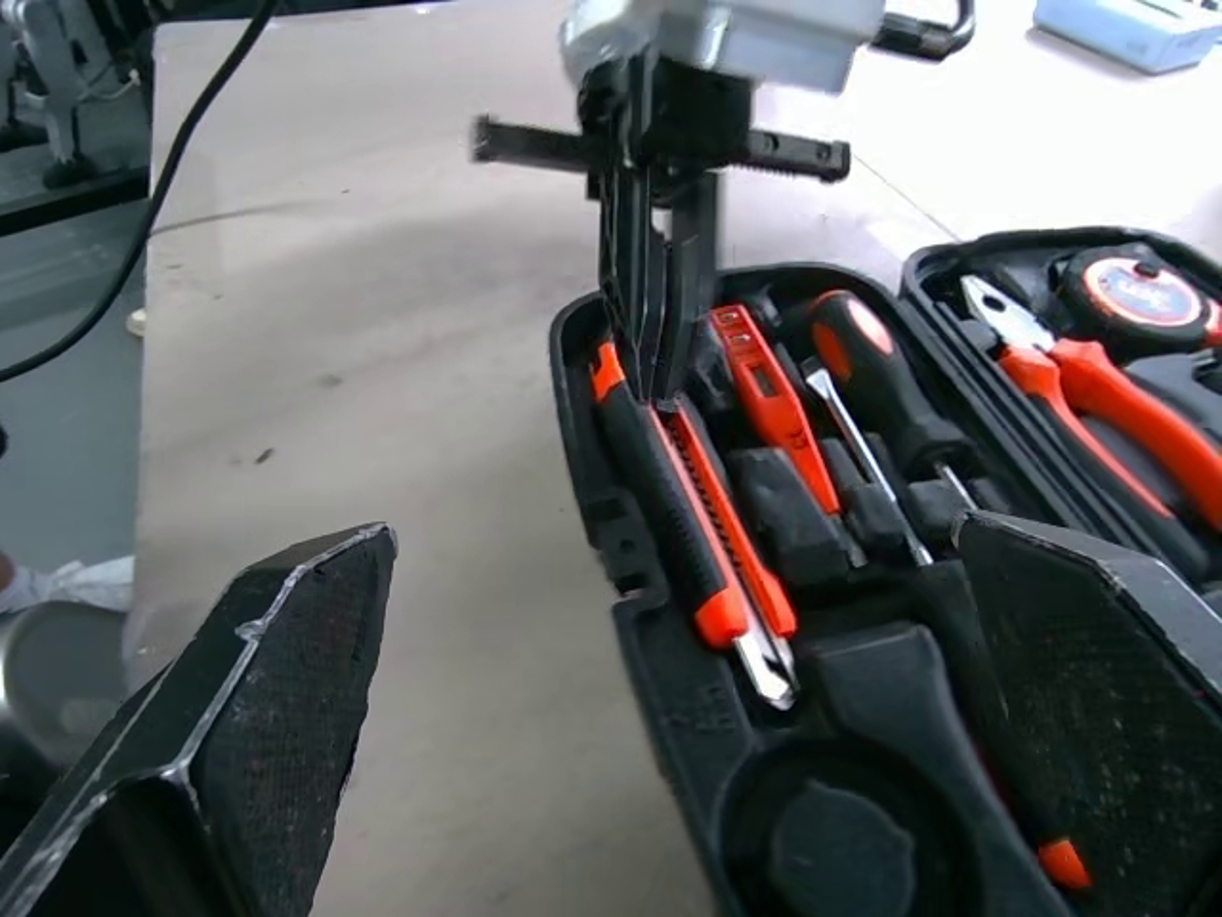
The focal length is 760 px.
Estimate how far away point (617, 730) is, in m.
0.20
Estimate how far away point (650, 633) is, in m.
0.20
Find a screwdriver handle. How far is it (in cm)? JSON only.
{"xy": [854, 344], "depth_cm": 26.0}
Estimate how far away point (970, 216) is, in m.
0.36
